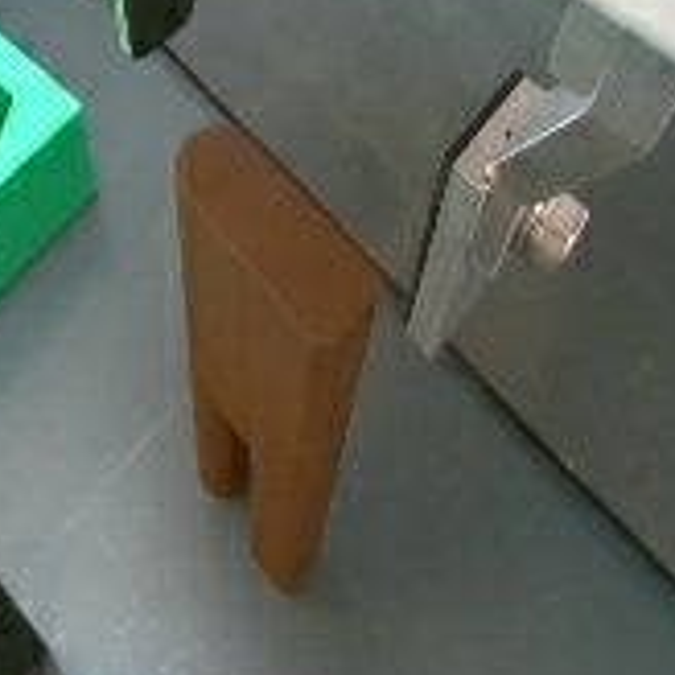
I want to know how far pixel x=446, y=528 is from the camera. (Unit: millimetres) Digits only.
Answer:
300
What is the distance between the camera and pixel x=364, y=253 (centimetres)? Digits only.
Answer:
34.7
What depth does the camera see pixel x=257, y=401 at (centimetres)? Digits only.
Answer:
19.5
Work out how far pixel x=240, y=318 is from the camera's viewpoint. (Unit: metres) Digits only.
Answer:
0.176
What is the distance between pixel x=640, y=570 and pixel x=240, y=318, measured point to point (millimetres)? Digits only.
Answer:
218
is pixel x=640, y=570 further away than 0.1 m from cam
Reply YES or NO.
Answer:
YES
